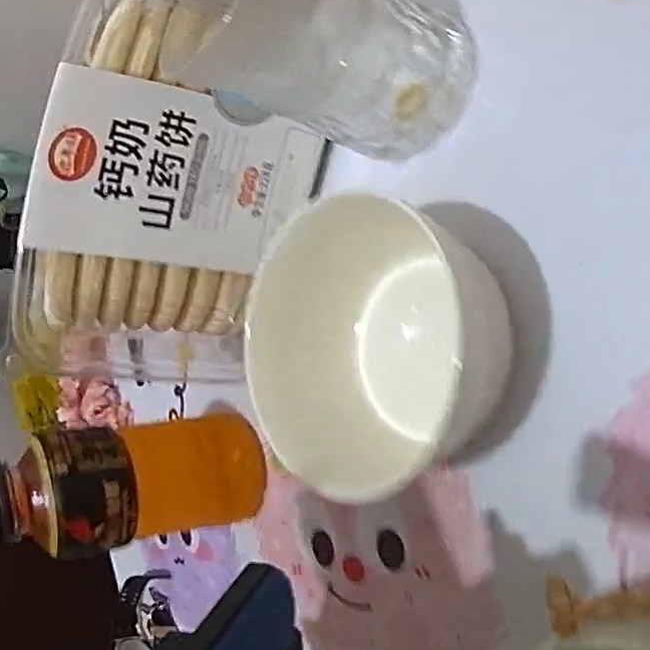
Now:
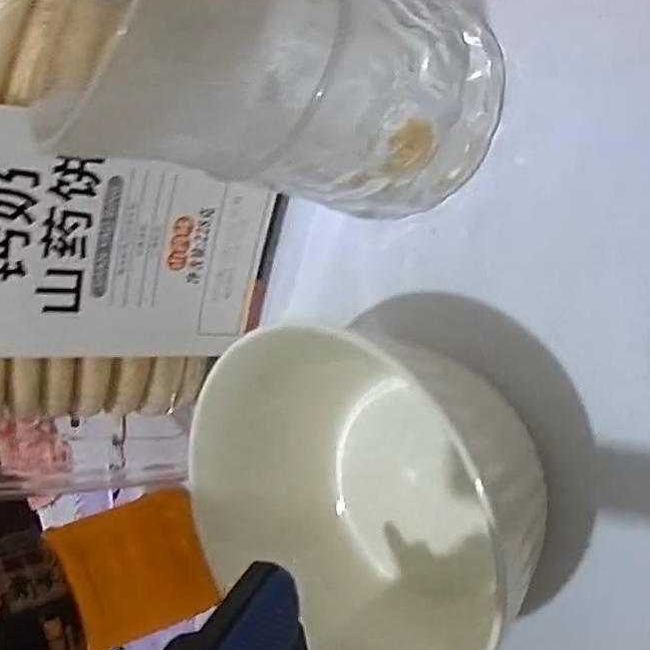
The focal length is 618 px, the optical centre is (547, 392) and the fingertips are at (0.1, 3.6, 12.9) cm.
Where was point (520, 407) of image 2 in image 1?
[495, 271]
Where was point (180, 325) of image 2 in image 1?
[244, 248]
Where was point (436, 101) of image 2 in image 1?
[428, 67]
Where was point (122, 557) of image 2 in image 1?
[178, 457]
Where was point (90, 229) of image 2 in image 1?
[183, 169]
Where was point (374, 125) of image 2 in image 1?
[388, 81]
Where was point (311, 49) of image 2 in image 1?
[345, 26]
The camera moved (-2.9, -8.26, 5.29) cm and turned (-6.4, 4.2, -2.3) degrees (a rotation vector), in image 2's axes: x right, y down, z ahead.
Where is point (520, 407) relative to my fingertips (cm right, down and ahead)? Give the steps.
Match in image 1: (495, 271)
Lens distortion: small
With the camera's turn undone = (495, 271) rotated by (6.4, -4.2, 2.3) degrees = (453, 193)
Disparity in y = 193 - 407 = -214 px
Pixels from centre = 193 - 392 = -199 px
Depth = (focal length * move down - pixels from centre * move ahead) / disparity = (618 * (-8.26) - (-199) * 5.29) / (-214) = (-5104.68 - (-1052.71)) / (-214) = -4051.97 / (-214) = 18.9 cm
Right of the camera = (x - centre x) * depth / focal length = (520 - 547) * 18.9 / 618 = -0.8 cm
Down from the camera = (y - centre y) * depth / focal length = (407 - 392) * 18.9 / 618 = 0.5 cm
From the fingertips = (right, down, depth) - fingertips = (-0.8, 0.5, 18.9) - (0.1, 3.6, 12.9) = (-0.9, -3.1, 6.0) cm
If I closed now, would that point be between the fingertips? no
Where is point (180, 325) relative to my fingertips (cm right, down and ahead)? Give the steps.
Match in image 1: (244, 248)
Lens distortion: too large to triangulate
Estimated depth ~ 20.2 cm
Right of the camera ~ -13.9 cm
Down from the camera ~ -2.5 cm
From the fingertips = (right, down, depth) - fingertips = (-13.9, -2.5, 20.2) - (0.1, 3.6, 12.9) = (-14.0, -6.1, 7.3) cm
If I closed now, would that point be between the fingertips? no
